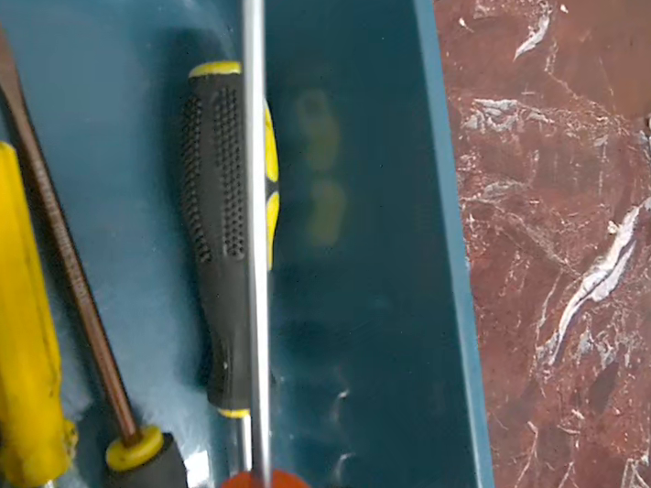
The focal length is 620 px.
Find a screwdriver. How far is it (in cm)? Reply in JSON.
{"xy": [213, 188], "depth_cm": 15.0}
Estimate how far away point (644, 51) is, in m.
0.33
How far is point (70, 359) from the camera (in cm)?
14.4
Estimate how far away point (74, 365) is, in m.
0.14
